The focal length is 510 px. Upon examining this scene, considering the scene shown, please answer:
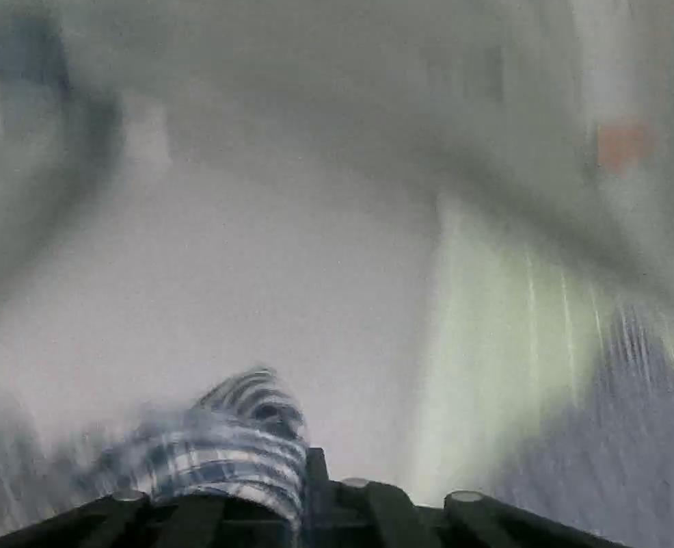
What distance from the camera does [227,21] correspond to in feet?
1.08

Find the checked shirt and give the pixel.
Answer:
[230,442]

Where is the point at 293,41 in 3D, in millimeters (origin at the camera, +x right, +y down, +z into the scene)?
(-28, -165, 331)

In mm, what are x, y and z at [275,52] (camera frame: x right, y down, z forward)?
(-42, -161, 340)

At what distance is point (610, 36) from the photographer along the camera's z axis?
10.43 inches

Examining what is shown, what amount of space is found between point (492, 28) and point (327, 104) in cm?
13.6

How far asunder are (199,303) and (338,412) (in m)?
0.10

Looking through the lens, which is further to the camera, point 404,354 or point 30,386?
point 404,354

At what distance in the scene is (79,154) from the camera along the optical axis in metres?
0.31

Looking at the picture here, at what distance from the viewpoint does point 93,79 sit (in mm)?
359

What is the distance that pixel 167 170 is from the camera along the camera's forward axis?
334 mm

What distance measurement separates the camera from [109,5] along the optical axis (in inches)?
12.82

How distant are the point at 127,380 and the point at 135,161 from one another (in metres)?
0.17

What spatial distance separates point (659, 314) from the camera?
1.299 feet

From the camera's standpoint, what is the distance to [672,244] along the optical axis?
15.20 inches

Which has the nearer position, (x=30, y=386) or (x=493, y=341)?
(x=30, y=386)

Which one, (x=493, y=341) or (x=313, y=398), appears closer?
(x=313, y=398)
